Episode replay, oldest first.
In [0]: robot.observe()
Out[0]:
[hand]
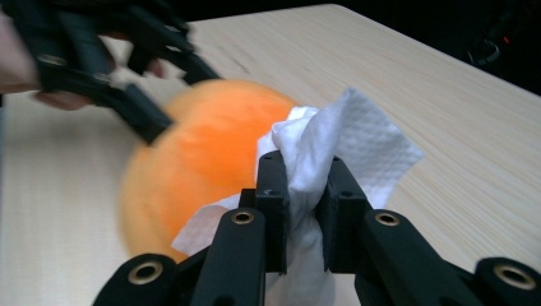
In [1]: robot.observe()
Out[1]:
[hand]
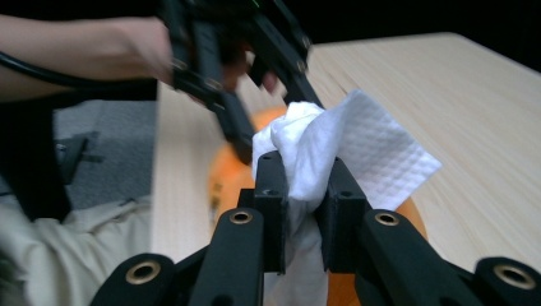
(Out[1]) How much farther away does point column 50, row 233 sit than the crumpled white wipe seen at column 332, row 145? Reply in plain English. Subtracting the depth of the crumpled white wipe seen at column 332, row 145 from that of point column 50, row 233 gives 24.4 centimeters.
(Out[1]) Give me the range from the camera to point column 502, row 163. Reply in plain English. Point column 502, row 163 has a depth from the camera of 29.8 centimeters.
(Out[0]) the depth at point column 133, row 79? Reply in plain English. Point column 133, row 79 lies at roughly 34.2 centimeters from the camera.
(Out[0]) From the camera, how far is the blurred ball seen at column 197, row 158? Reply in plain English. From the lens, the blurred ball seen at column 197, row 158 is about 12.7 centimeters away.
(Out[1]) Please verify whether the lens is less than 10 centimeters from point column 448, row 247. no
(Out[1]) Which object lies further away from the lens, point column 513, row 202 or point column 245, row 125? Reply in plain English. Checking point column 513, row 202 against point column 245, row 125, the farther from the camera turns out to be point column 513, row 202.
